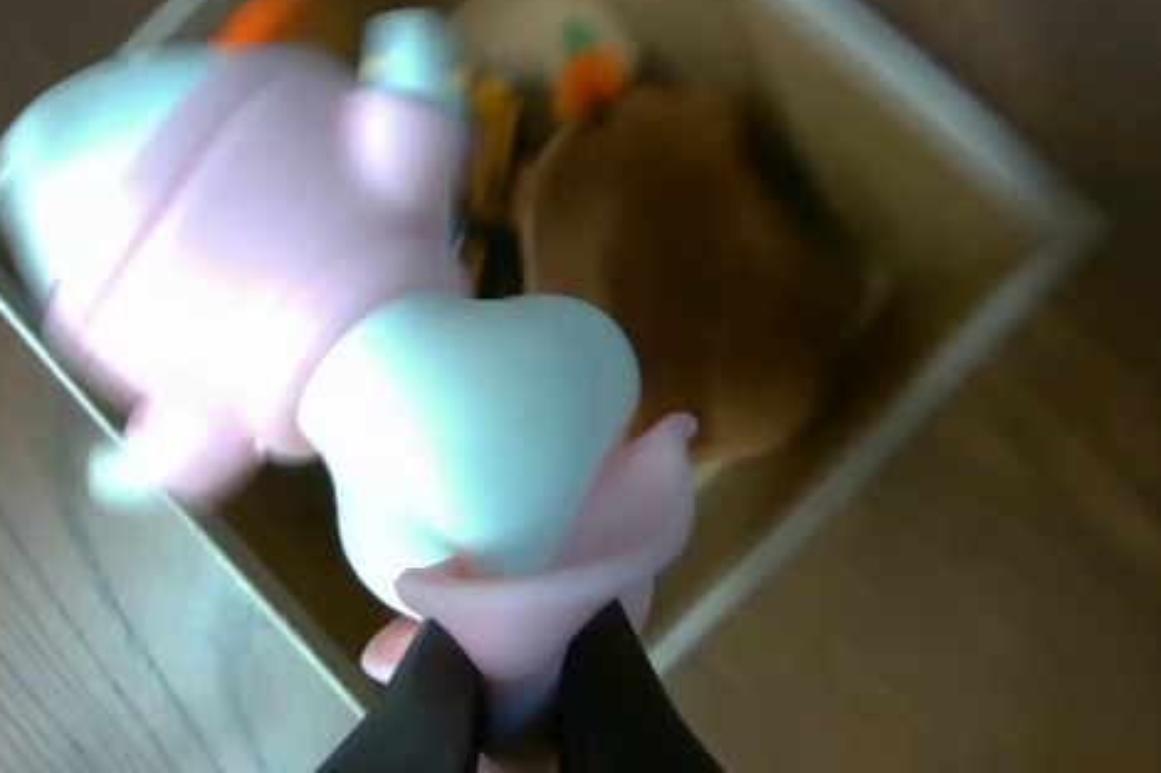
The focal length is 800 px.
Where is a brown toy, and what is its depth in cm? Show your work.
Position in the image: (658, 230)
Edges: (577, 123), (801, 427)
Size in the image = sqrt((801 - 577)^2 + (427 - 123)^2) = 378 px
Physical size: about 9.5 cm
Distance from the camera = focal length * physical size / size in the image = 800 * 9.5 / 378 = 20.1 cm
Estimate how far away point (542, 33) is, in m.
0.274
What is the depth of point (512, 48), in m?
0.274
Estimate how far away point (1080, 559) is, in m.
0.246
